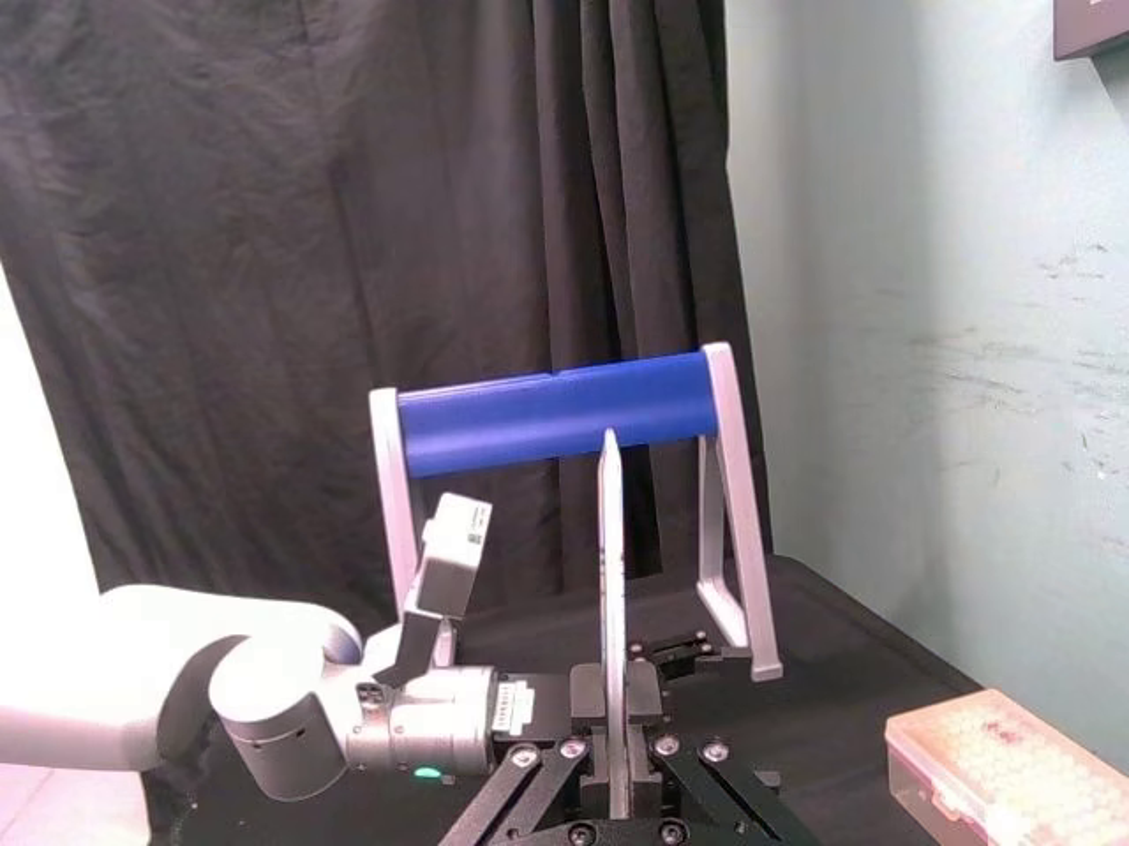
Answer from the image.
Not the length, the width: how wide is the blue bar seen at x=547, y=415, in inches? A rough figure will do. The blue bar seen at x=547, y=415 has a width of 3 in.
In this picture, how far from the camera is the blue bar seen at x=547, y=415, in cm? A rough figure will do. The blue bar seen at x=547, y=415 is at a depth of 57 cm.
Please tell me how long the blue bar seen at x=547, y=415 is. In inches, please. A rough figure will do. The overall length of the blue bar seen at x=547, y=415 works out to 10 in.
